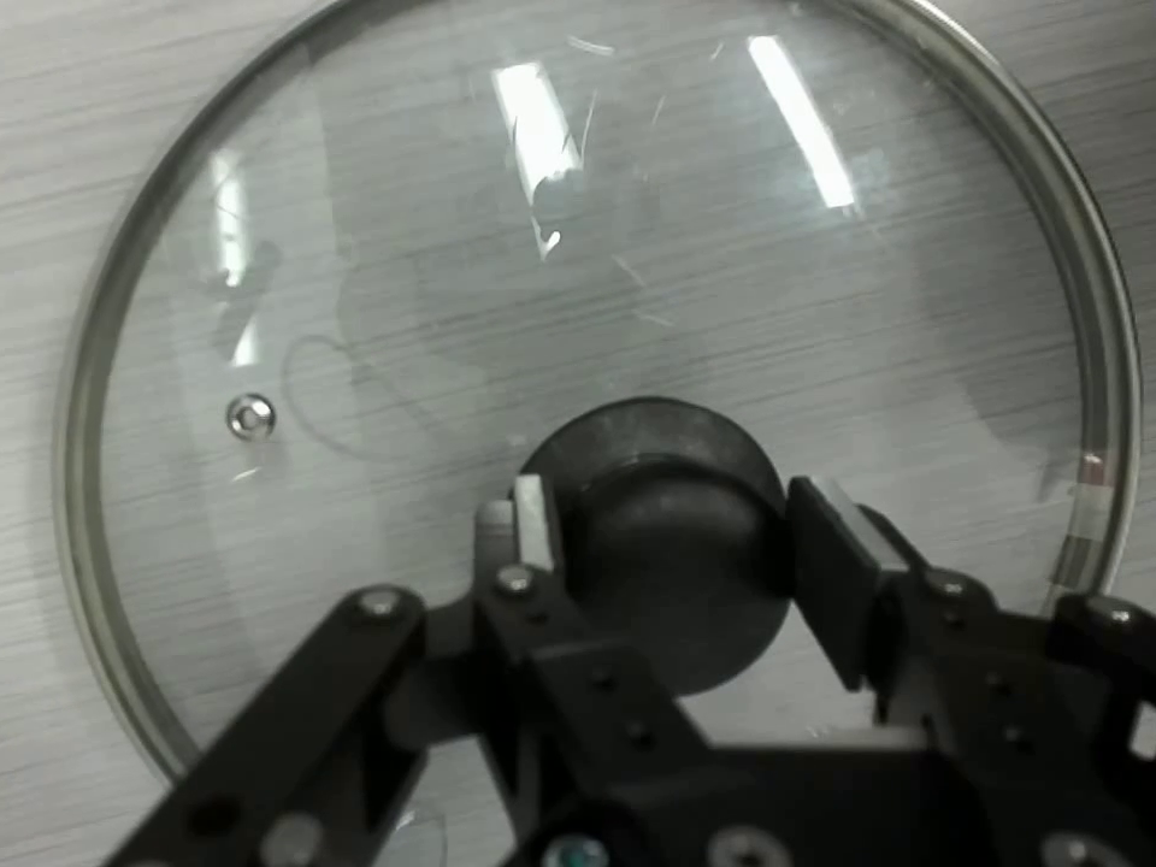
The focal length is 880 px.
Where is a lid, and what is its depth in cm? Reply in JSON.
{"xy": [513, 212], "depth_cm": 20.9}
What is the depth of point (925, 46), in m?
0.197
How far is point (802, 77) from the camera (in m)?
0.206
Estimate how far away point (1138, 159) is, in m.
0.217
